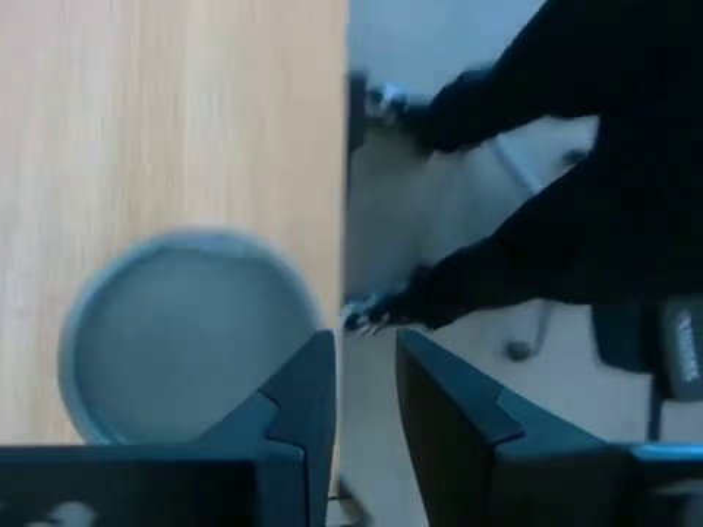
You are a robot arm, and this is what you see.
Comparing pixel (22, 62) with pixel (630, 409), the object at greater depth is pixel (630, 409).
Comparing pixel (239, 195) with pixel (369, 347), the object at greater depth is pixel (369, 347).
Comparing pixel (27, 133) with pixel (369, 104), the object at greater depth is pixel (369, 104).
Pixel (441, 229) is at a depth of 117.2 centimeters.
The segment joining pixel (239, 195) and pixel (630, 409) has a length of 154.5 centimeters.
